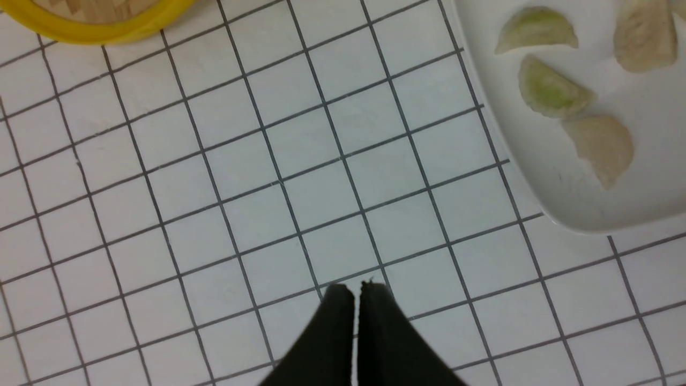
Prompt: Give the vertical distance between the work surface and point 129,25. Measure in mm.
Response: 21 millimeters

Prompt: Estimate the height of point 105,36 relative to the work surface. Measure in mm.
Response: 18 millimeters

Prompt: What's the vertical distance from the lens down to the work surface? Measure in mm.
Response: 327 millimeters

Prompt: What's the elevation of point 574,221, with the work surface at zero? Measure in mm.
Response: 16 millimeters

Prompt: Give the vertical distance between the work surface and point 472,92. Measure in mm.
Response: 0 millimeters

